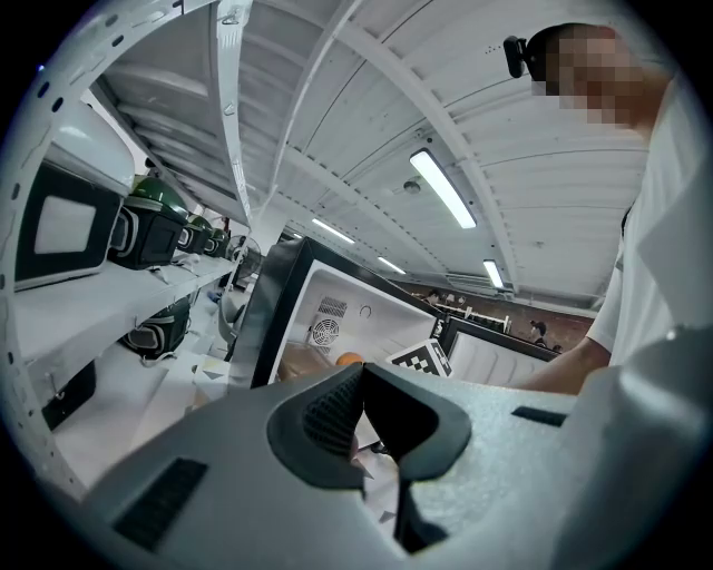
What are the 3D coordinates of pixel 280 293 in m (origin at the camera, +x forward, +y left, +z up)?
(0.197, 0.098, -0.015)

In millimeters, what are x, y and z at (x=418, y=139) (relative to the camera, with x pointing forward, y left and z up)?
(1373, -606, 1462)

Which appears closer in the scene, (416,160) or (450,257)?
(416,160)

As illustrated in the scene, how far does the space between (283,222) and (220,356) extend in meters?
3.880

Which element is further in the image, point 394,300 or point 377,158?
point 377,158

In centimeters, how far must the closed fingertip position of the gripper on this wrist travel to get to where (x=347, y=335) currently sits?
43.6

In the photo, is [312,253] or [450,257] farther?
[450,257]

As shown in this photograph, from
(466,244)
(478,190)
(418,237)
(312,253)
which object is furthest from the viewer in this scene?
(418,237)

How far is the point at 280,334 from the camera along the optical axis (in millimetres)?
200

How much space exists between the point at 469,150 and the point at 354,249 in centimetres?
353.4

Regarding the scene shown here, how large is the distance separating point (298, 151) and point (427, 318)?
294.2 centimetres

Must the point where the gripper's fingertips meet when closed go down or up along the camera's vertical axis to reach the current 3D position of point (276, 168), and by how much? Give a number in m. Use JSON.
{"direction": "up", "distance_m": 0.899}

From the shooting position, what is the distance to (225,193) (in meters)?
0.677

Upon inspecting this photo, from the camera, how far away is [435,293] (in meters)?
4.332

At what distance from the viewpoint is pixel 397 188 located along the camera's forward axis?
90.42 inches

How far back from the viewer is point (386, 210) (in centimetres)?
301.8

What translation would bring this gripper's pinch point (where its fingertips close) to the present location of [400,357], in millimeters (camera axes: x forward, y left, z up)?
(102, -47, -50)

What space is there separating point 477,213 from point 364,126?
72.64 inches

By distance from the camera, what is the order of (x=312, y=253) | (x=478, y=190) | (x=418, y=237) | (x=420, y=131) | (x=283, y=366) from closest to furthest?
(x=312, y=253)
(x=283, y=366)
(x=420, y=131)
(x=478, y=190)
(x=418, y=237)

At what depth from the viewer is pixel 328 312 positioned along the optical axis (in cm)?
47.4

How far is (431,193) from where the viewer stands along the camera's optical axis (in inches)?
81.68

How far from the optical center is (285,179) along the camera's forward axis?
9.937 ft

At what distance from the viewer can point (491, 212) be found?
161.8cm

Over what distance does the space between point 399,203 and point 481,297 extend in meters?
3.433

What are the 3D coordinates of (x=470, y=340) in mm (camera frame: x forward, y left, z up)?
(375, -287, -152)

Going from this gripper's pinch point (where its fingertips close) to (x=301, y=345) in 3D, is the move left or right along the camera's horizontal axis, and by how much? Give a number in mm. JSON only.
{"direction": "left", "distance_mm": 161}

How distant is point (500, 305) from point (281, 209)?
634.8cm
